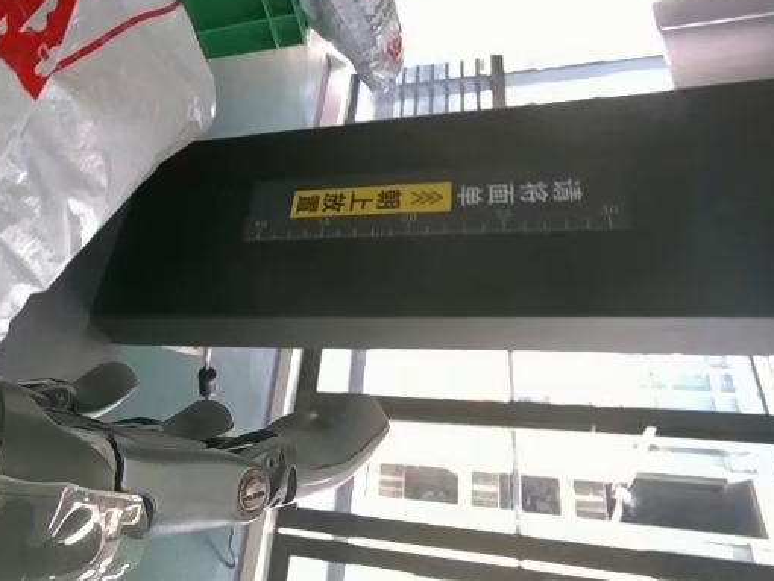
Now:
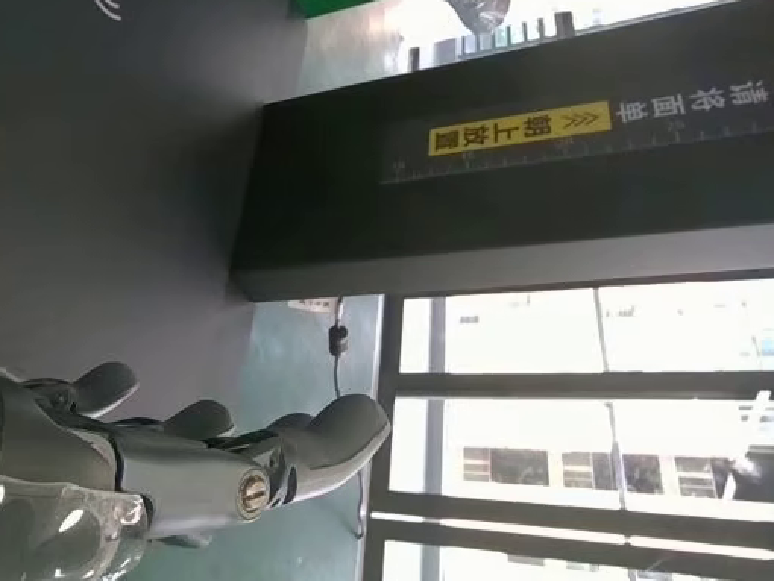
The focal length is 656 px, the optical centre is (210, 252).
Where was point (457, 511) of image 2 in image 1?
[364, 530]
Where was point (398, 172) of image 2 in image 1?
[259, 231]
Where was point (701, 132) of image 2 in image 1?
[524, 223]
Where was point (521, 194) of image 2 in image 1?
[364, 266]
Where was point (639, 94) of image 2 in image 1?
[480, 179]
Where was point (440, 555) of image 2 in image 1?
[345, 574]
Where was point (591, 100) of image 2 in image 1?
[438, 180]
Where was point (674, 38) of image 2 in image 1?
[516, 128]
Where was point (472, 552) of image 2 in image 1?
[377, 571]
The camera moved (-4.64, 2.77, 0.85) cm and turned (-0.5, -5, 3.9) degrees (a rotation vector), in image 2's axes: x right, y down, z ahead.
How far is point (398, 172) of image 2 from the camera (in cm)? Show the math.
Match in image 1: (259, 231)
Lens distortion: small
Without the rotation = (259, 231) rotated by (0.5, 5, -3.9) degrees = (315, 220)
Shift in x = 315 - 398 = -83 px
Pixels from centre = 315 - 210 = 105 px
Depth = (focal length * move right - pixels from centre * move ahead) / shift = (656 * (-4.64) - 105 * 0.85) / (-83) = (-3043.84 - 89.25) / (-83) = -3133.09 / (-83) = 37.7 cm
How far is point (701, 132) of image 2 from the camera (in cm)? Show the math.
Match in image 1: (524, 223)
Lens distortion: too large to triangulate
Estimated depth ~ 30.9 cm
